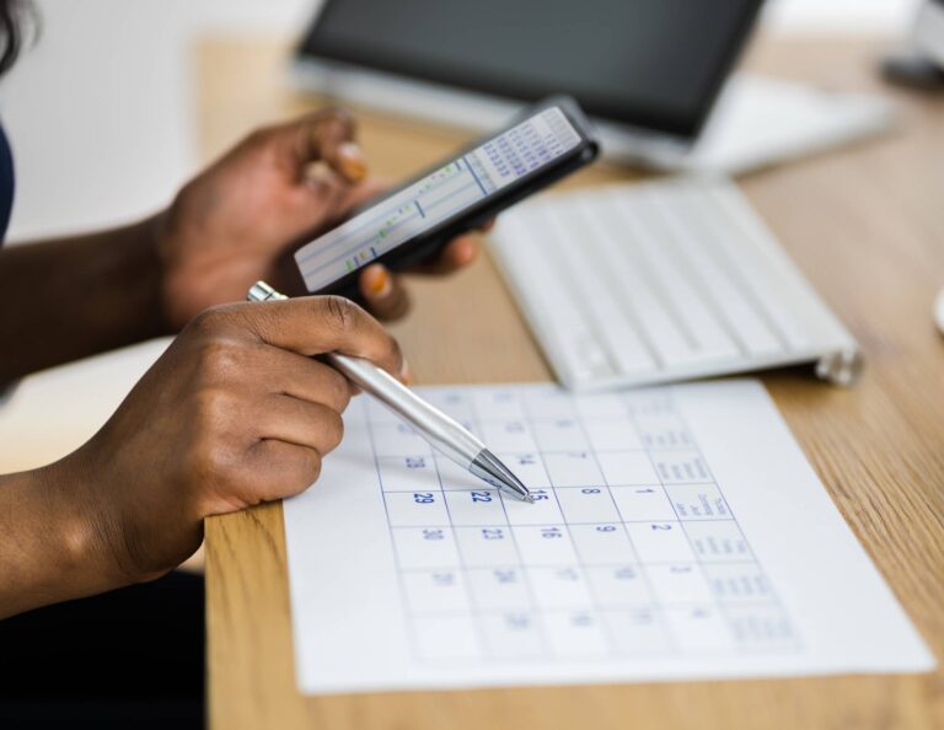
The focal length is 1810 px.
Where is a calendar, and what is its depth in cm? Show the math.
Position in the image: (585, 553)
Edges: (290, 548), (861, 548)
Span in pixels = 861 - 290 = 571 px
Actual span ≈ 20.7 cm
Depth = focal length · actual span / span in pixels = 1810 · 20.7 / 571 = 65.6 cm
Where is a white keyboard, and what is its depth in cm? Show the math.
Position in the image: (661, 285)
Edges: (492, 248), (853, 341)
Span in pixels = √((853 - 492)² + (341 - 248)²) = 373 px
Actual span ≈ 17.7 cm
Depth = focal length · actual span / span in pixels = 1810 · 17.7 / 373 = 85.9 cm
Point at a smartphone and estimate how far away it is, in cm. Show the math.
Position in the image: (451, 197)
Edges: (304, 280), (586, 121)
Span in pixels = √((586 - 304)² + (280 - 121)²) = 324 px
Actual span ≈ 13.9 cm
Depth = focal length · actual span / span in pixels = 1810 · 13.9 / 324 = 77.7 cm
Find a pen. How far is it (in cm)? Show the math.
Position in the image: (418, 414)
Edges: (251, 289), (534, 500)
Span in pixels = √((534 - 251)² + (500 - 289)²) = 353 px
Actual span ≈ 13.5 cm
Depth = focal length · actual span / span in pixels = 1810 · 13.5 / 353 = 69.2 cm
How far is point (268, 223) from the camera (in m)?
0.89
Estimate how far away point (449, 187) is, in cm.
77.1
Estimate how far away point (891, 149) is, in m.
1.08
